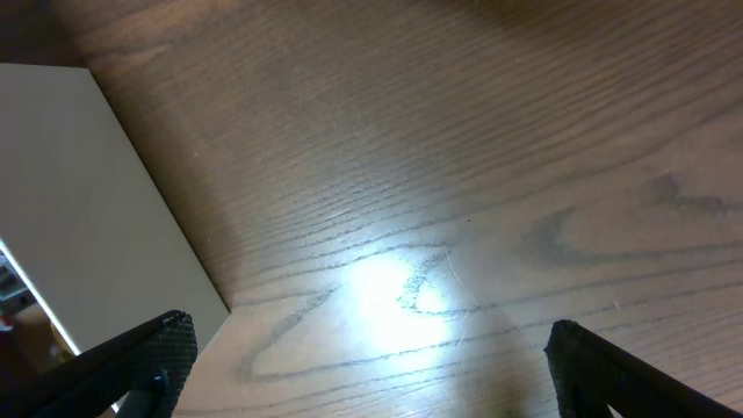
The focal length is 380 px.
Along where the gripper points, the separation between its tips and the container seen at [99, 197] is 11 centimeters.
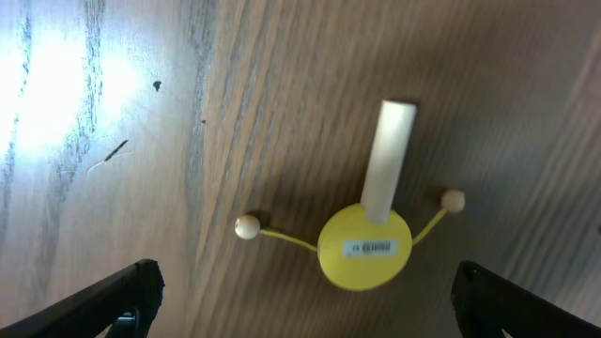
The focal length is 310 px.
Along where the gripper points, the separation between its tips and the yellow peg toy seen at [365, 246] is 5 centimeters.
